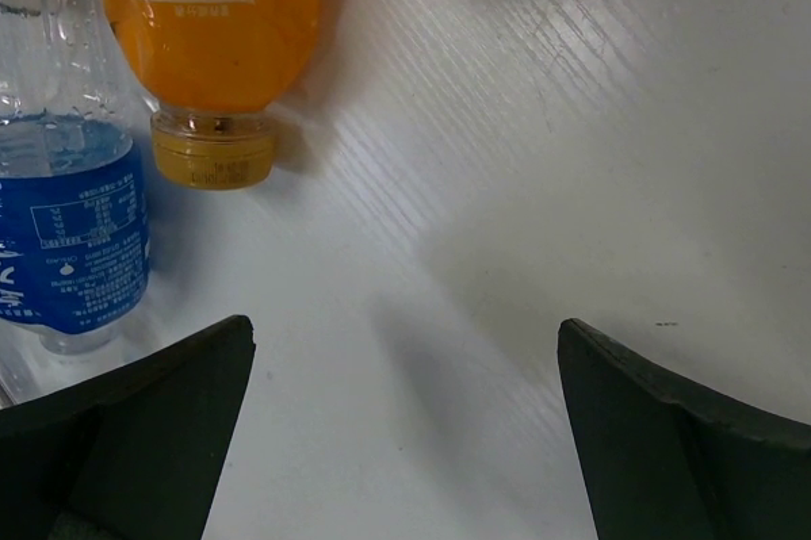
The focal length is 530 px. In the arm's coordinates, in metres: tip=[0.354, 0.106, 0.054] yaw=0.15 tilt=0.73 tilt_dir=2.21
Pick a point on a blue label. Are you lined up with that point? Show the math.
Blue label: pixel (64, 245)
Where the gripper would land if lowered straight down: (452, 291)
Offset right in the image: about -0.128 m
Offset up in the image: about 0.015 m
Image right, in the arm's axes = (cos(yaw), sin(yaw)) = (cos(0.15), sin(0.15)) = (0.989, 0.149)
Image up, in the arm's axes = (-sin(yaw), cos(yaw)) = (-0.149, 0.989)
Move = offset right * image right + offset up * image up = -0.128 * (0.989, 0.149) + 0.015 * (-0.149, 0.989) = (-0.129, -0.004) m
New position = tip + move = (0.354, 0.106) + (-0.129, -0.004) = (0.225, 0.102) m
Distance to move = sqrt((-0.129)^2 + (-0.004)^2) = 0.129 m
Lined up (within 0.02 m)? 0.129 >= 0.02, so no
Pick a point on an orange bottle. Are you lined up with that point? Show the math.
Orange bottle: pixel (214, 18)
Where the gripper would land if lowered straight down: (452, 291)
Offset right in the image: about -0.052 m
Offset up in the image: about 0.084 m
Image right, in the arm's axes = (cos(yaw), sin(yaw)) = (cos(0.15), sin(0.15)) = (0.989, 0.149)
Image up, in the arm's axes = (-sin(yaw), cos(yaw)) = (-0.149, 0.989)
Move = offset right * image right + offset up * image up = -0.052 * (0.989, 0.149) + 0.084 * (-0.149, 0.989) = (-0.064, 0.075) m
New position = tip + move = (0.354, 0.106) + (-0.064, 0.075) = (0.290, 0.181) m
Distance to move = sqrt((-0.064)^2 + 0.075^2) = 0.099 m
Lined up (within 0.02 m)? 0.099 >= 0.02, so no
